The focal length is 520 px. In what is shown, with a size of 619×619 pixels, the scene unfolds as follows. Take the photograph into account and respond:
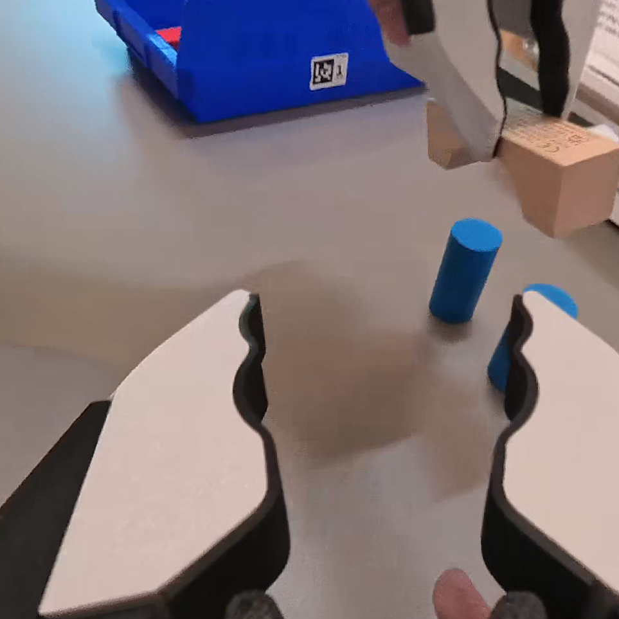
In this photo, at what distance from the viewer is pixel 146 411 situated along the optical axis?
0.303 ft

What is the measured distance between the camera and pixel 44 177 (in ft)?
1.328

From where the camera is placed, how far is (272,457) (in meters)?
0.080

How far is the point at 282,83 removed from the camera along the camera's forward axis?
19.02 inches

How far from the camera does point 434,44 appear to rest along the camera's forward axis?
16.8 cm

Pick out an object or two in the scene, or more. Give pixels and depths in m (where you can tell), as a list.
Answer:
- red block [169,35]
- blue bin [249,34]: 0.433 m
- blue cylinder [463,271]: 0.289 m

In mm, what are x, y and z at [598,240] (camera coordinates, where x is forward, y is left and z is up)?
(390, -237, 56)

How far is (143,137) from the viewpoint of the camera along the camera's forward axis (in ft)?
1.484

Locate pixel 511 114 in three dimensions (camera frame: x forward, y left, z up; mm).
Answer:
(206, -85, 80)

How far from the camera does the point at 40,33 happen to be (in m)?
0.577

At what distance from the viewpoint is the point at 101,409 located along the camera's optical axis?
3.73 inches
